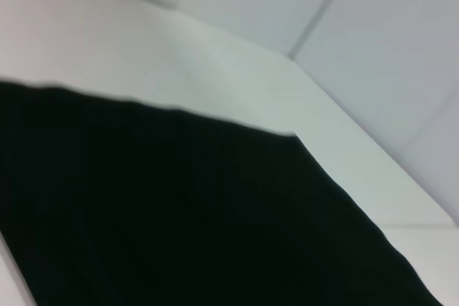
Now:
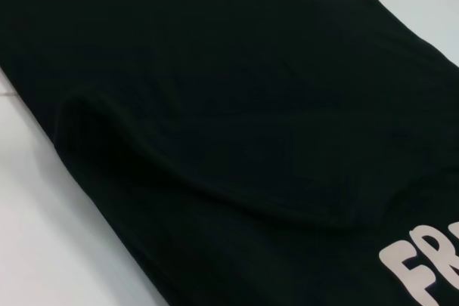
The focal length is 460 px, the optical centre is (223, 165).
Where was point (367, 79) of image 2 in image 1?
[289, 216]
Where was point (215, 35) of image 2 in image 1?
[168, 165]
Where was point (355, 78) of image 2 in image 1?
[279, 214]
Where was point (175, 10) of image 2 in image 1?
[135, 140]
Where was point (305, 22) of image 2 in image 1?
[242, 158]
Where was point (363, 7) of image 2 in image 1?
[289, 147]
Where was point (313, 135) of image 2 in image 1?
[243, 267]
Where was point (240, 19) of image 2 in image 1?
[189, 151]
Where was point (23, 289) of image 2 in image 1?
out of view
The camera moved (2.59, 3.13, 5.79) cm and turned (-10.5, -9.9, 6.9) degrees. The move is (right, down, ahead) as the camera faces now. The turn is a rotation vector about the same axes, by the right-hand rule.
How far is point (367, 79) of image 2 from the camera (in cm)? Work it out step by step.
Same point in image 1: (289, 216)
Lens distortion: small
Corrected for the turn = (289, 216) rotated by (10.5, 9.9, -6.9) degrees = (374, 118)
Parallax in y = 118 - 79 = 39 px
Pixels from centre = 118 - 165 = -47 px
Depth = (focal length * move down - pixels from centre * move ahead) / parallax = (460 * 3.13 - (-47) * 5.79) / 39 = (1439.8 - (-272.13)) / 39 = 1711.93 / 39 = 43.9 cm
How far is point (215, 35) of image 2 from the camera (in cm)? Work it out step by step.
Same point in image 1: (168, 165)
Lens distortion: small
Corrected for the turn = (168, 165) rotated by (10.5, 9.9, -6.9) degrees = (243, 82)
Parallax in y = 82 - 35 = 47 px
Pixels from centre = 82 - 165 = -83 px
Depth = (focal length * move down - pixels from centre * move ahead) / parallax = (460 * 3.13 - (-83) * 5.79) / 47 = (1439.8 - (-480.57)) / 47 = 1920.37 / 47 = 40.9 cm
